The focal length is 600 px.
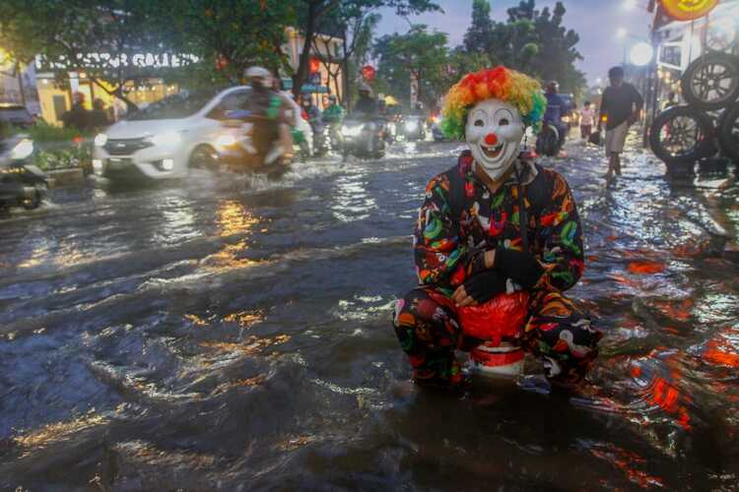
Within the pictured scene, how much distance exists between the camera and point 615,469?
2113mm

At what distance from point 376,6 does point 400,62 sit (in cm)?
3493

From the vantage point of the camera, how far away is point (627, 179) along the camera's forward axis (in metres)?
9.80

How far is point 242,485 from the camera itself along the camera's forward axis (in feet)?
6.86

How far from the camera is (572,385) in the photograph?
2611mm

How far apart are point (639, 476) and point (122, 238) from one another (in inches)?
223

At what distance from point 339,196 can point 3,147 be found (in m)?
4.54

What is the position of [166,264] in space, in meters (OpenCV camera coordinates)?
(-1.77, 0.16, 5.25)

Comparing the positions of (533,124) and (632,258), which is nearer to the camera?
(533,124)

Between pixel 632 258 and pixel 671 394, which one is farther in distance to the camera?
pixel 632 258

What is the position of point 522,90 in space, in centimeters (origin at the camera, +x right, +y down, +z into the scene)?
(67, -68, 262)

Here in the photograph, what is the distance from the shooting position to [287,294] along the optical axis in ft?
14.2

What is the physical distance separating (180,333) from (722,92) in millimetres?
9217

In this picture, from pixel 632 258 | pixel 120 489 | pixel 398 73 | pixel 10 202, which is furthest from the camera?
pixel 398 73

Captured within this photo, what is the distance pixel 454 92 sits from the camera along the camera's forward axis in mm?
2713

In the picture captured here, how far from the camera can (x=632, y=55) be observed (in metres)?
22.3

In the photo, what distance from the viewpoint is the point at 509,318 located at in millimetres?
2494

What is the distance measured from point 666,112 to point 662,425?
8589 millimetres

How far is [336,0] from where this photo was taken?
60.5 ft

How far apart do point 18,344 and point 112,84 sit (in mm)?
20149

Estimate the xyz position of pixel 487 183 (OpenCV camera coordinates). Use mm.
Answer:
(513, -273, 2627)

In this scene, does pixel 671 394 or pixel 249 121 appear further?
pixel 249 121

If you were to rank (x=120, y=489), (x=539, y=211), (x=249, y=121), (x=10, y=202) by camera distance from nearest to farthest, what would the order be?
(x=120, y=489) → (x=539, y=211) → (x=10, y=202) → (x=249, y=121)
